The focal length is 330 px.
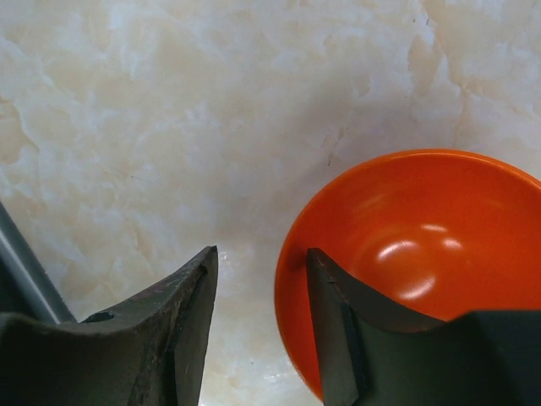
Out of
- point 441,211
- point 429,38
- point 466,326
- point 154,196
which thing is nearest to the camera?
point 466,326

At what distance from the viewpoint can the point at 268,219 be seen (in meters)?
0.185

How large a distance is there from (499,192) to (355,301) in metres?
0.079

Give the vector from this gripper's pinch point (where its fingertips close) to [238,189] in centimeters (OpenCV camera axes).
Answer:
(-1.4, -2.9, 3.7)

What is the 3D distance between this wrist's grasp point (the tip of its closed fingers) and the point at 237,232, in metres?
0.042

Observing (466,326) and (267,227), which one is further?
(267,227)

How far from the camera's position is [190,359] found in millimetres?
97

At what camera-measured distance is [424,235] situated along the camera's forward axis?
14.8 centimetres

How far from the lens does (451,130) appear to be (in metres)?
0.166

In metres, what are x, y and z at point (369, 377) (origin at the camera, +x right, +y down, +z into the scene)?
(0.019, 0.033, 0.063)

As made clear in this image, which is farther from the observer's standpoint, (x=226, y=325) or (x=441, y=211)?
(x=226, y=325)

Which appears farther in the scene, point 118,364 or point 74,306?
point 74,306

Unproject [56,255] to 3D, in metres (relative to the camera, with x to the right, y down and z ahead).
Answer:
(-0.135, 0.032, 0.207)

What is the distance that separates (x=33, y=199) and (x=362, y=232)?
0.652 feet

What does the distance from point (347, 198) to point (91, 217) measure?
0.155 m

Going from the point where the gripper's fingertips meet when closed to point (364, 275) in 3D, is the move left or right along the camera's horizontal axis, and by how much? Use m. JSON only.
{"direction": "right", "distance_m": 0.048}

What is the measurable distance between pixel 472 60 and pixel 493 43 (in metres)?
0.012

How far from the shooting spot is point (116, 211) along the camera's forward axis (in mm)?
198

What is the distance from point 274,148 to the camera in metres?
0.180

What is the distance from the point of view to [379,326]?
6.4 cm

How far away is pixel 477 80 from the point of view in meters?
0.163

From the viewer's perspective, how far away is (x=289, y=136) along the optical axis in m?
0.179

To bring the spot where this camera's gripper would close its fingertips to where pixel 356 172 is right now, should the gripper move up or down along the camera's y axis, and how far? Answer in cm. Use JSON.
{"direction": "up", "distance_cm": 3.2}

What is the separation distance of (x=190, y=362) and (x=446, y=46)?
0.591ft

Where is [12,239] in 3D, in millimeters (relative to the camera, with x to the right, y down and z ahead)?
(-165, 22, 209)

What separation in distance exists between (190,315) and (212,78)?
13.3 centimetres

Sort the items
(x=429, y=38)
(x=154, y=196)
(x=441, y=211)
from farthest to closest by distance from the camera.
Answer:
(x=154, y=196), (x=429, y=38), (x=441, y=211)
